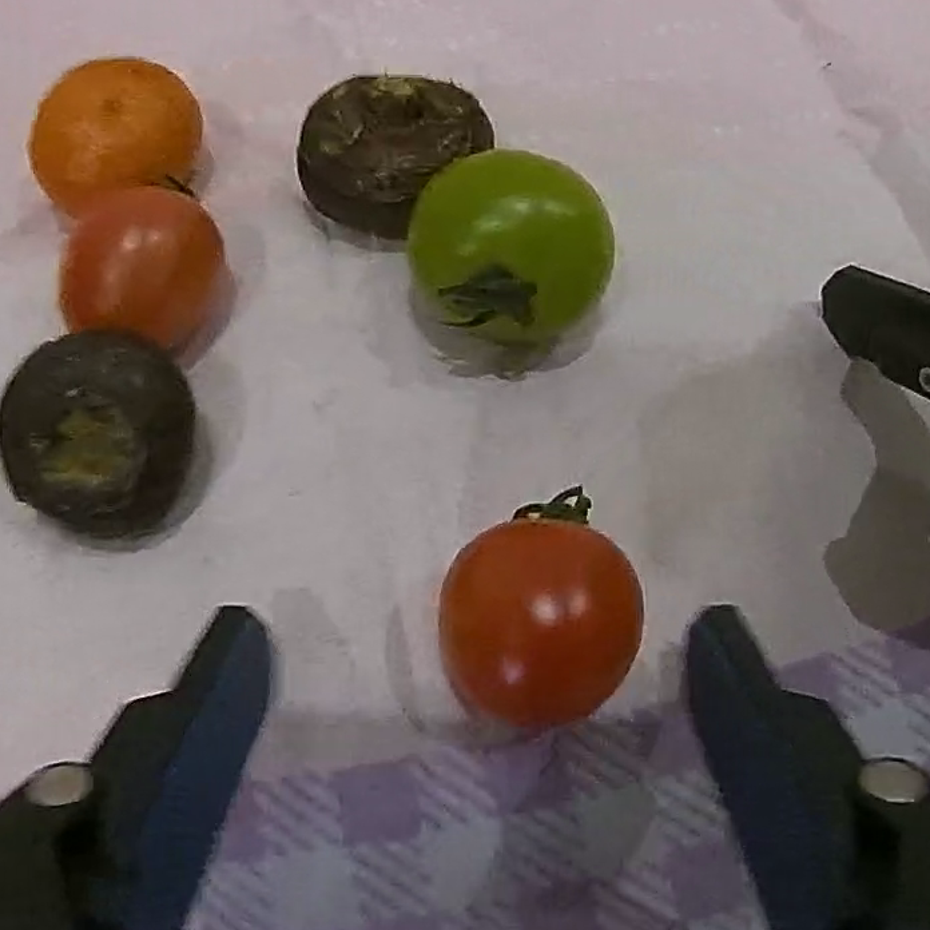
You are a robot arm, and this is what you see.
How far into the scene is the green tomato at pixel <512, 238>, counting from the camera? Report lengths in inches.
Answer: ~5.3 in
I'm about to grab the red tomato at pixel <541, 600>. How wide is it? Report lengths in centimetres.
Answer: ~3.1 cm
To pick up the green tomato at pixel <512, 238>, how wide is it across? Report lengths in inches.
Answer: ~1.4 in
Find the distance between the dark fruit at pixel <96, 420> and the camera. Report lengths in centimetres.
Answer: ~12.4 cm
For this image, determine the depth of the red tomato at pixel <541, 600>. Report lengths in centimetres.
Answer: ~11.2 cm
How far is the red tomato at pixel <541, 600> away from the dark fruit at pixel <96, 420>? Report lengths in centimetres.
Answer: ~7.6 cm
